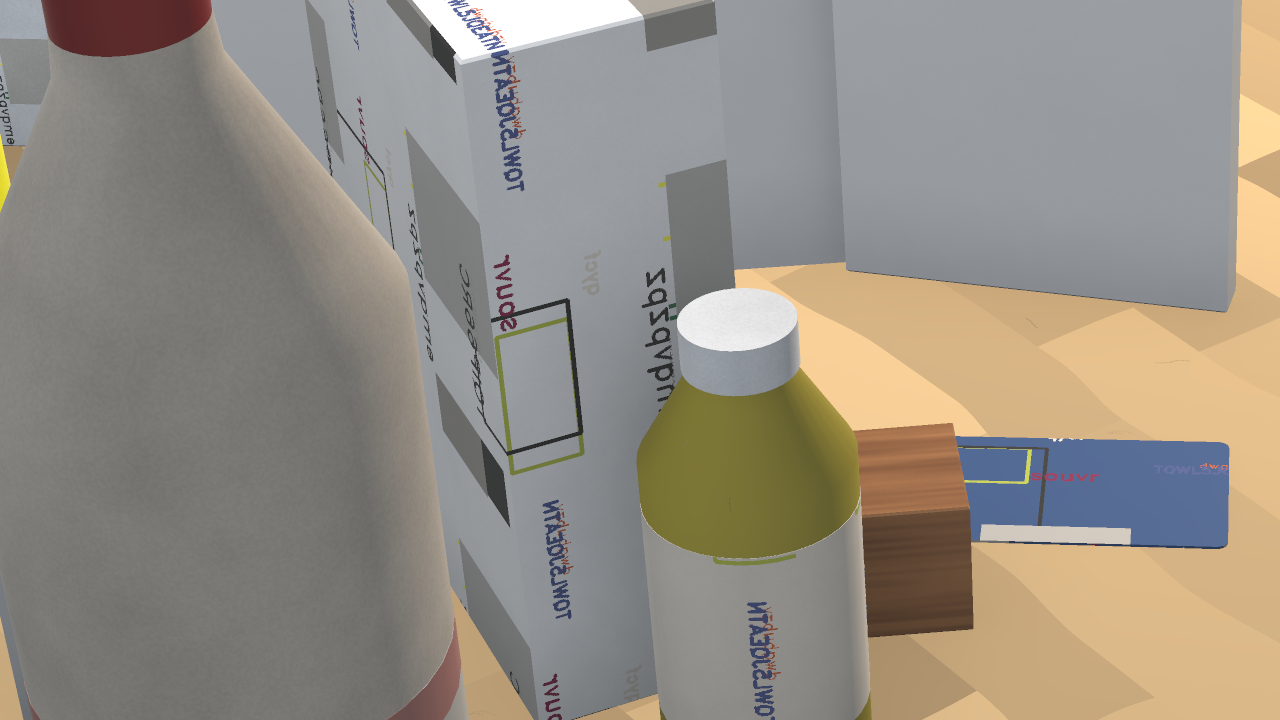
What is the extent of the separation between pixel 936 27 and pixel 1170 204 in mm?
92

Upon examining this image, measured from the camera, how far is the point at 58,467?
1.953 feet

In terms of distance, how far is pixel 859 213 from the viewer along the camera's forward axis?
3.469 ft

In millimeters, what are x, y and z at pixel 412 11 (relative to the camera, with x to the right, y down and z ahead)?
(-56, -86, 805)

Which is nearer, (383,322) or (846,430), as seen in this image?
(383,322)

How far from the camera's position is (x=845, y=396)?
1.01 meters

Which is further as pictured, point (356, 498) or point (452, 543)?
point (452, 543)

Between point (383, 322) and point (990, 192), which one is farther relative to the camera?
point (990, 192)

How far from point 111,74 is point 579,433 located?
27.9 cm

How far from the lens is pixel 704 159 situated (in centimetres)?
81.3

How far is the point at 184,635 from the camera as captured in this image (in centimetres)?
61.0

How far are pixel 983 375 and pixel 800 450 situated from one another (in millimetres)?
221

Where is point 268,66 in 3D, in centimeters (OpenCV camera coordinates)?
(-11.9, -9.4, 104.2)

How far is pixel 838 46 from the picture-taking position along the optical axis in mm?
1027

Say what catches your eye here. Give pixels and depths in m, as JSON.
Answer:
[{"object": "bottle", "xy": [753, 526], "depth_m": 0.804}]

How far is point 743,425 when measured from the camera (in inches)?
31.55

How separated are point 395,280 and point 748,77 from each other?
1.439 ft

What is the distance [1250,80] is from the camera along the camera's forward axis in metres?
1.17
